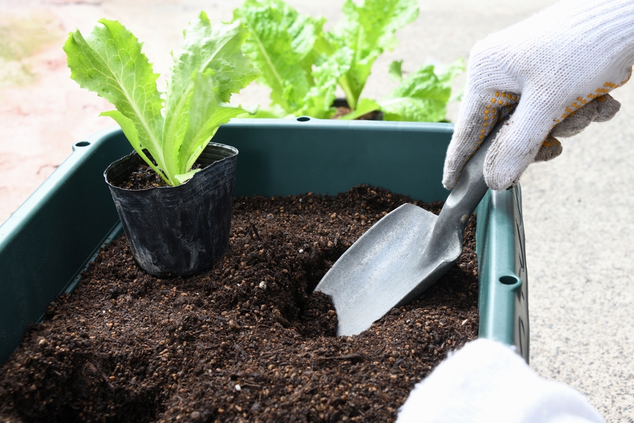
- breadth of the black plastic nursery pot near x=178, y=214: 8.8 centimetres
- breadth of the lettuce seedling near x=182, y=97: 11.4 centimetres
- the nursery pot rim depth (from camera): 53.1 centimetres
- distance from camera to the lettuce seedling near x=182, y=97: 52.6 centimetres
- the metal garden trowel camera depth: 58.4 centimetres
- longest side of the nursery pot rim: 9.2 centimetres
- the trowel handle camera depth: 54.7 centimetres
